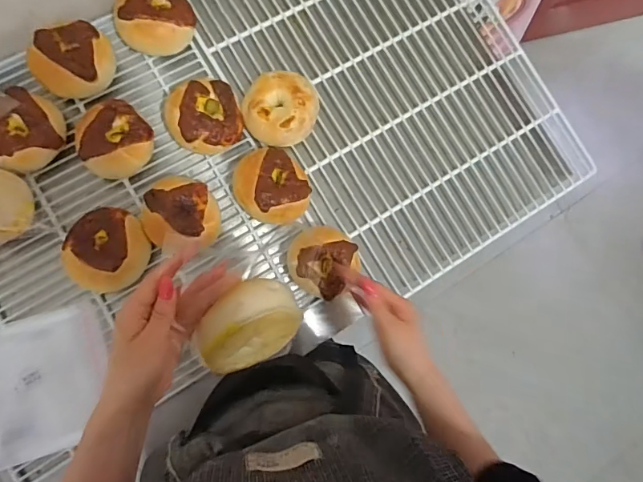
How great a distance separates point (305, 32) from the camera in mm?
722

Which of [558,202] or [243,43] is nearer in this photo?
[243,43]

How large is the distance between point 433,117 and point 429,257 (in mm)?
230

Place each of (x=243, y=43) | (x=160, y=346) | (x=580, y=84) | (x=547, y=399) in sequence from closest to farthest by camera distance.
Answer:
1. (x=160, y=346)
2. (x=243, y=43)
3. (x=547, y=399)
4. (x=580, y=84)

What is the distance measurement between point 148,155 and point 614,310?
1.559 meters

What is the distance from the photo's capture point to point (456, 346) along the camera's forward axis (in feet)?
4.696

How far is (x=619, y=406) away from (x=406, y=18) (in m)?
1.391

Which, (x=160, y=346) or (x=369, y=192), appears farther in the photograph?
(x=369, y=192)

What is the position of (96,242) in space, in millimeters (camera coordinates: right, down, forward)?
(-290, 2, 582)

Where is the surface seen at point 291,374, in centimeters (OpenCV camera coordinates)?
(-3.7, 16.6, 55.9)

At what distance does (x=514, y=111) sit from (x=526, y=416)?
1.011m

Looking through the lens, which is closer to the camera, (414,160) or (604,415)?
(414,160)

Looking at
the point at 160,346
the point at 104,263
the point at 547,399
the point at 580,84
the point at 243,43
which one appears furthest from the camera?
the point at 580,84

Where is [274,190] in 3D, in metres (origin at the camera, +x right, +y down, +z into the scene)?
(-0.065, -0.071, 0.626)

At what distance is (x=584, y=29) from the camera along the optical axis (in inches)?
69.91

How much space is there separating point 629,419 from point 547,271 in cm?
51.9

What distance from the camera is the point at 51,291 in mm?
618

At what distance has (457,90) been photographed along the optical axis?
74.3 cm

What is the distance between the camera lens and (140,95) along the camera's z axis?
66.3 centimetres

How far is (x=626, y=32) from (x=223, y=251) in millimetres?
1847

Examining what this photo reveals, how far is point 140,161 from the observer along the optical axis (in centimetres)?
62.8

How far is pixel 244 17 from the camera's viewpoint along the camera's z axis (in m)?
0.707

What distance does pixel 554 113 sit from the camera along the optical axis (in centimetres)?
75.9
